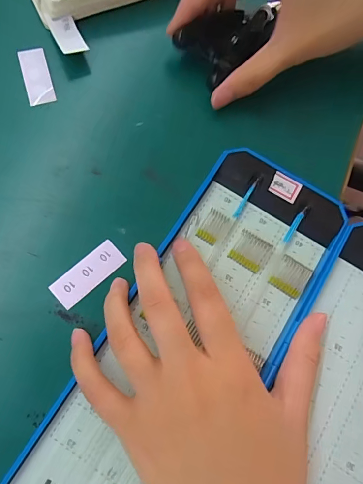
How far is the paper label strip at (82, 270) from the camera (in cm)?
20.7
